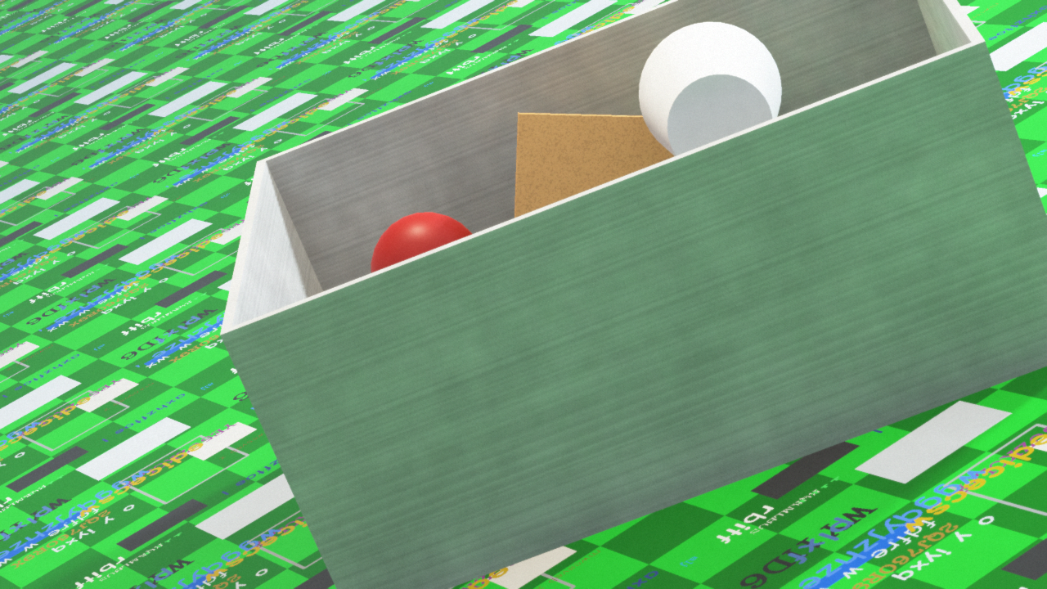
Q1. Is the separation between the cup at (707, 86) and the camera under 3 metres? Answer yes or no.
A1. yes

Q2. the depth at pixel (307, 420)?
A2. about 1.48 metres

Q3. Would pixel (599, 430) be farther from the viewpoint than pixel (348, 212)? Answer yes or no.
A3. no

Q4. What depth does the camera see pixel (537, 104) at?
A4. about 1.73 metres

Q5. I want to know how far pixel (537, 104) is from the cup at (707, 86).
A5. about 0.26 metres

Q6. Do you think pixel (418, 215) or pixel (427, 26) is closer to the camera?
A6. pixel (418, 215)

